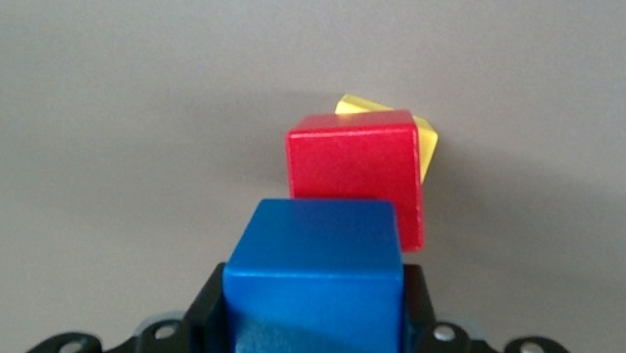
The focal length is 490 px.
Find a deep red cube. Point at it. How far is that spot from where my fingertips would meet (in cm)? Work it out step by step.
Where the fingertips would meet: at (322, 291), depth ~ 16.4 cm
Deep red cube: at (353, 156), depth ~ 18.2 cm
Forward = object depth - fingertip depth = 18.2 - 16.4 = 1.8 cm
Right of the fingertips ~ 1.0 cm
Down from the fingertips ~ -4.4 cm
Total distance = sqrt(forward**2 + right**2 + down**2) = sqrt(1.8**2 + 1.0**2 + (-4.4)**2) = 4.9 cm
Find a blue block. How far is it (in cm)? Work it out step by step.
Position in the image: (314, 276)
Edges: (228, 307), (400, 307)
Apparent span = 400 - 228 = 172 px
Actual span ~ 4.7 cm
Distance = focal length * actual span / apparent span = 490 * 4.7 / 172 = 13.4 cm
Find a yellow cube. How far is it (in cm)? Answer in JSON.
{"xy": [353, 103], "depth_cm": 23.6}
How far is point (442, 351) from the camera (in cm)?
10.9
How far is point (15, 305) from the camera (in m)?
0.302
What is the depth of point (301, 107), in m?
0.277
